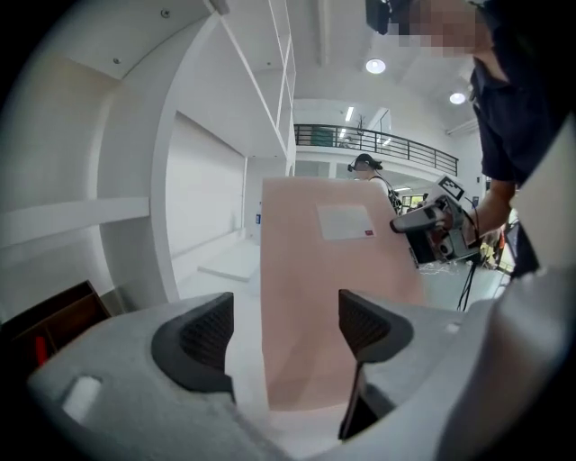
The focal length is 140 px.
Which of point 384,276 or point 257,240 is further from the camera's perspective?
point 257,240

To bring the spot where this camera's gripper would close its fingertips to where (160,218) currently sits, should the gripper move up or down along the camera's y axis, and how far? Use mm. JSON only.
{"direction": "up", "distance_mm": 62}

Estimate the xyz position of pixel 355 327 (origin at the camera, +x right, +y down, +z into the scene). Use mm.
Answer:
(38, 55, 61)

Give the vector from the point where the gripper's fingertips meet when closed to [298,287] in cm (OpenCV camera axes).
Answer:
(0.5, 1.4, 3.8)

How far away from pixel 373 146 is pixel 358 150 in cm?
69.2

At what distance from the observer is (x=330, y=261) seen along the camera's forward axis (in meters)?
0.16

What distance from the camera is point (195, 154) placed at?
392mm

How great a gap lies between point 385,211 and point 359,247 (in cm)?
9.5

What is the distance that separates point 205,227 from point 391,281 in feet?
1.98

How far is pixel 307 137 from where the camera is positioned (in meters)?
3.96

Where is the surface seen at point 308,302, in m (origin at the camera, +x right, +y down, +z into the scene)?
(0.024, 0.083, 0.141)

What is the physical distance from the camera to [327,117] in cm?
383.6

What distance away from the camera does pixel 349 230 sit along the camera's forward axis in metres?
0.18

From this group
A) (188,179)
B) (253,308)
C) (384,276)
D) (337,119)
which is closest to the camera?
(384,276)

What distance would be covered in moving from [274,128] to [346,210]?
0.39 metres

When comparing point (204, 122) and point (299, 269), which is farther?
point (204, 122)

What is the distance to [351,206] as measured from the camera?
0.665 feet

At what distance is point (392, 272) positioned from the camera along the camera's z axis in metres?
0.16

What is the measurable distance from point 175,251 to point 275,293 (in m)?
0.41

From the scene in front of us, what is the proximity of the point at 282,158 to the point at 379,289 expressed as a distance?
75.1 centimetres

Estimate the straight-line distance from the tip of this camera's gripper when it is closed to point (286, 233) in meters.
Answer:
0.08

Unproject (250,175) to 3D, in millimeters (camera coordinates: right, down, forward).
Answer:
(-214, -316, 754)

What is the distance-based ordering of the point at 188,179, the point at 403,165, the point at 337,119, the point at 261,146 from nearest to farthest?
the point at 188,179, the point at 261,146, the point at 403,165, the point at 337,119

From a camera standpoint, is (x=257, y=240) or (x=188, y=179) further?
(x=257, y=240)

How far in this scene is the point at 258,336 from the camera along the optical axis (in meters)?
0.22

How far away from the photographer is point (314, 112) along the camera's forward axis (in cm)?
384.0

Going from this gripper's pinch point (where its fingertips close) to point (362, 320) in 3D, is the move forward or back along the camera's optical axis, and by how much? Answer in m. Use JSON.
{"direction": "back", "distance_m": 0.053}
